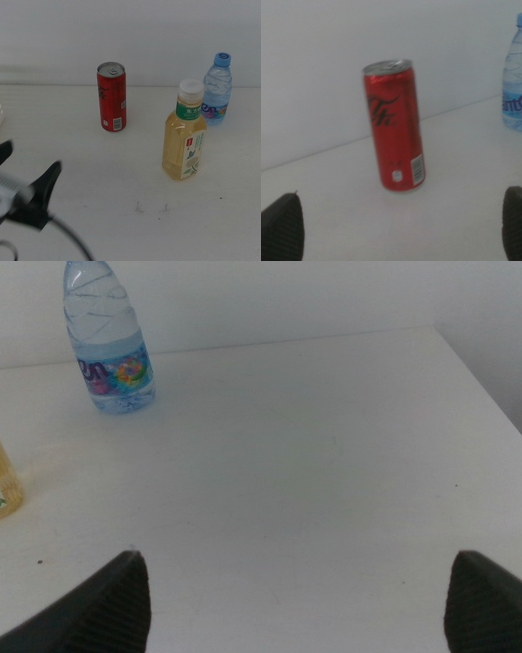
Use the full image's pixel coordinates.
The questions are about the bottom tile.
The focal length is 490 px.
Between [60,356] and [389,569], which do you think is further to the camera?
[60,356]

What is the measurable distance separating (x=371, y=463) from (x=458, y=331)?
321mm

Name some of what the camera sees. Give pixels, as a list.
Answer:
- small blue-capped water bottle (106, 336)

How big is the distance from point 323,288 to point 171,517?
1.165ft

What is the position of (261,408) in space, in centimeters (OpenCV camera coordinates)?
(0.1, -4.8, 48.4)

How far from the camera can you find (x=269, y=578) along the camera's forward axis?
11.98 inches

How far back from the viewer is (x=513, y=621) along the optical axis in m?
0.088

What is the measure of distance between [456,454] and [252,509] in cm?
17.0

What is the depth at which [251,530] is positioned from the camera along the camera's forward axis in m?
0.341

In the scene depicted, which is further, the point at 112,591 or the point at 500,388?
the point at 500,388

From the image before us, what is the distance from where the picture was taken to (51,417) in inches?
20.05

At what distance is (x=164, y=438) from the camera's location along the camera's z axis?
0.453 m

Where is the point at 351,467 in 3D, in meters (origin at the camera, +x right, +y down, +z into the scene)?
(0.072, 0.008, 0.390)

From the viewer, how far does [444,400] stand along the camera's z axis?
465 mm

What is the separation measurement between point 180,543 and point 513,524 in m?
0.222

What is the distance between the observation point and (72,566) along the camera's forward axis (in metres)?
0.328

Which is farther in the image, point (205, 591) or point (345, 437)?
point (345, 437)

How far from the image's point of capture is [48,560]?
336 millimetres
